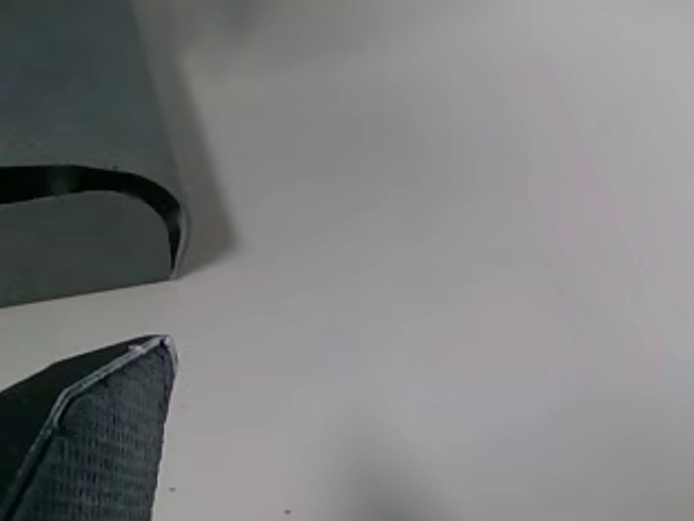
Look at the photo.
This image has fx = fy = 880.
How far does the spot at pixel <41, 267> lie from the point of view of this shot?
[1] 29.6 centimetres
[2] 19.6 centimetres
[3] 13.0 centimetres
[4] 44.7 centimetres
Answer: [2] 19.6 centimetres
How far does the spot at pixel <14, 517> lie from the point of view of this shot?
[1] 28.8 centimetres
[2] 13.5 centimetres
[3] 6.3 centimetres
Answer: [3] 6.3 centimetres
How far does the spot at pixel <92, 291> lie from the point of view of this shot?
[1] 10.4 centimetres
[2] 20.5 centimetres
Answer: [2] 20.5 centimetres
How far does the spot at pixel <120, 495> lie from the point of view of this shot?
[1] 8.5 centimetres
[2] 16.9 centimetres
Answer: [1] 8.5 centimetres
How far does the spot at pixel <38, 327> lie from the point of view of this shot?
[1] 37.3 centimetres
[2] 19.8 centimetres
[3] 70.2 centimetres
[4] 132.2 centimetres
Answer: [2] 19.8 centimetres
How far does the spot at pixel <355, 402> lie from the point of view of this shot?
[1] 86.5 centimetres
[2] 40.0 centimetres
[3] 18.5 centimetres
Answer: [3] 18.5 centimetres
